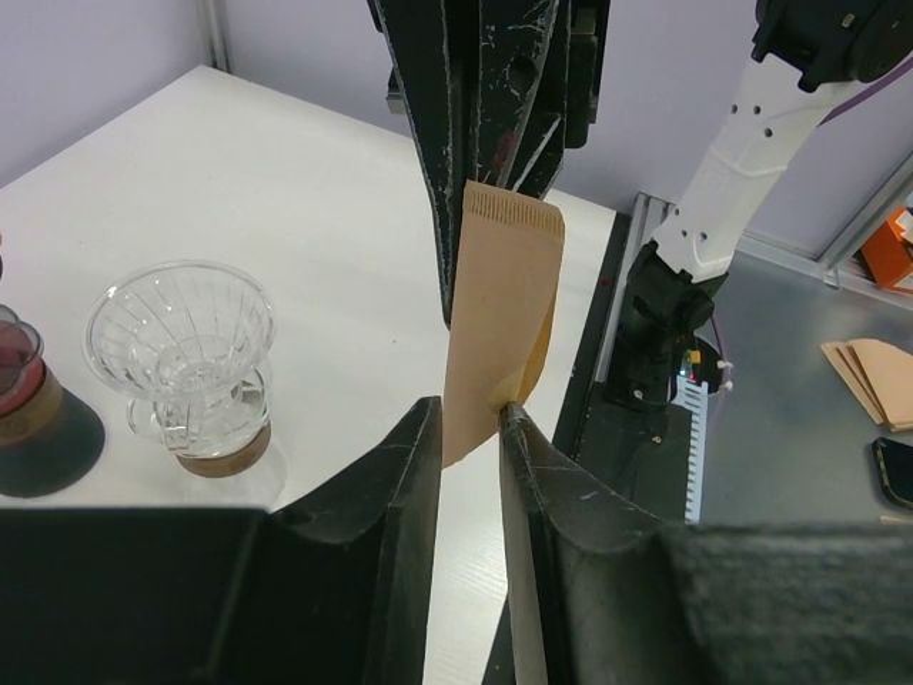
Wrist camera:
Hey, is the hand aimed at the brown paper coffee filter at <511, 234> to within about 20 mm? Write 1 for yes and 0 for no.
0
the depth at the brown paper coffee filter at <511, 234>? Answer in a sentence.
I'd say 141 mm.
